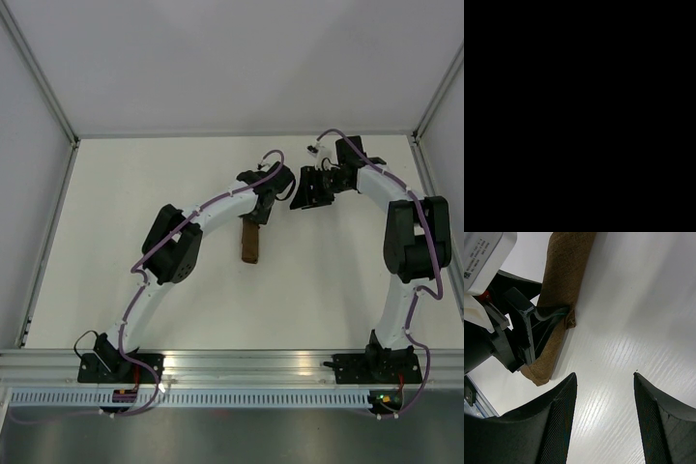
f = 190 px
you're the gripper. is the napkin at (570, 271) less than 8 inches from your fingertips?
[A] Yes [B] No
[A] Yes
